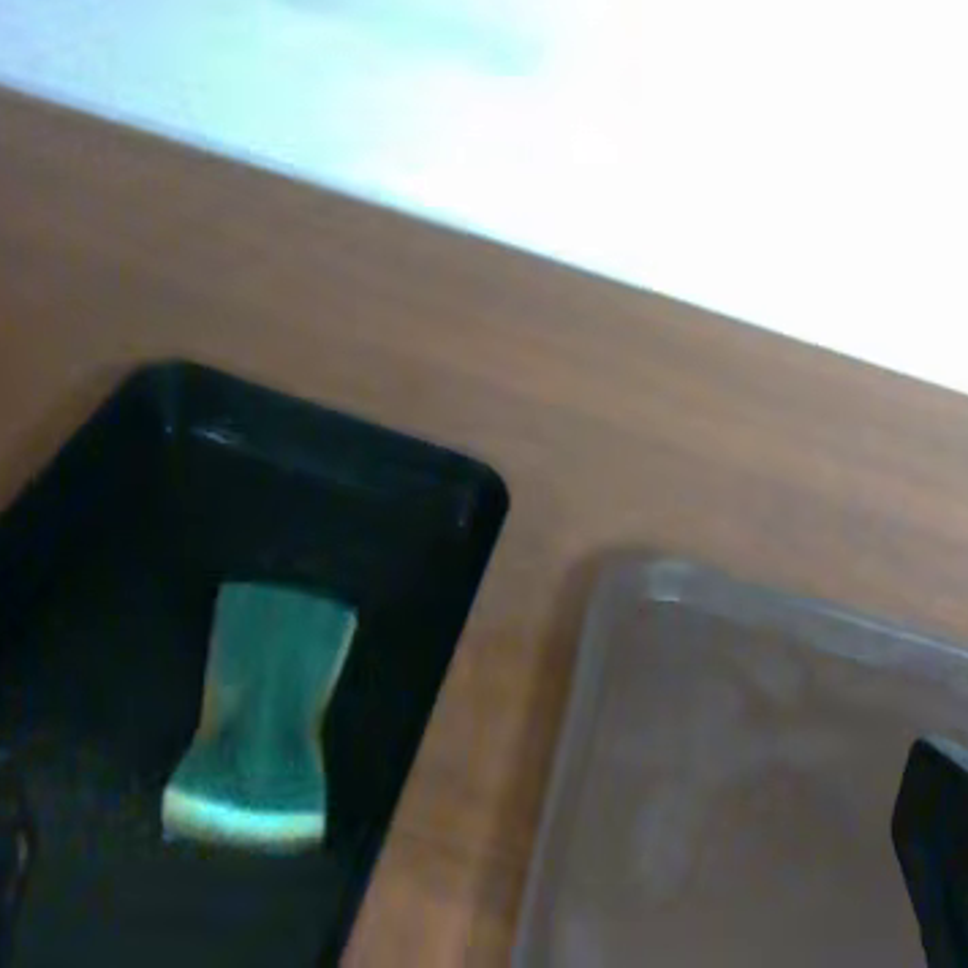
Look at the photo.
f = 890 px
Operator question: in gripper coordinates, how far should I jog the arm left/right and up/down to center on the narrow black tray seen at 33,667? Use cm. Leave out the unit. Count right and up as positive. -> -17.1, -14.5
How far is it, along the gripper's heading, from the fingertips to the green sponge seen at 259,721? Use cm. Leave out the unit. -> 17.5
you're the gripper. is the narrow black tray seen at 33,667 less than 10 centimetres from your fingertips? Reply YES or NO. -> NO
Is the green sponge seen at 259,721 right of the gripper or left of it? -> left
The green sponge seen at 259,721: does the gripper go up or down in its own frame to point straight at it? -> down
